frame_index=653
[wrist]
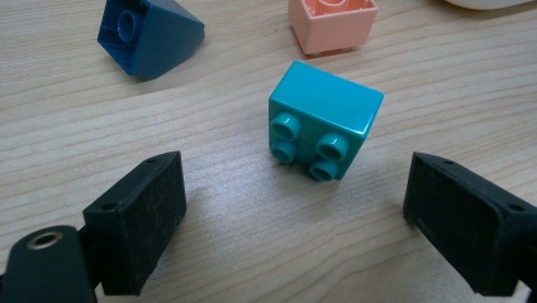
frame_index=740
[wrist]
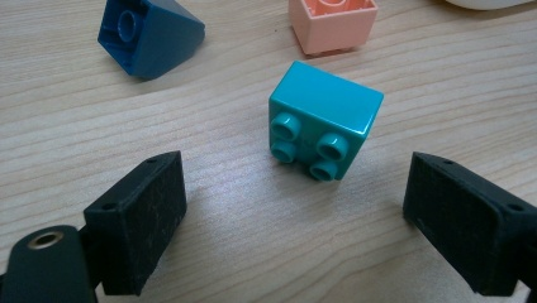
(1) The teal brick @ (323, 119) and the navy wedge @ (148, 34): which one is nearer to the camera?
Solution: the teal brick
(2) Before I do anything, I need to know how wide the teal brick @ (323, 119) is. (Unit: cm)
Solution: approx. 3.1 cm
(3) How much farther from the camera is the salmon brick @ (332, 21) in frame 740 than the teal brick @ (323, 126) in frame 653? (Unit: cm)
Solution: 3.6 cm
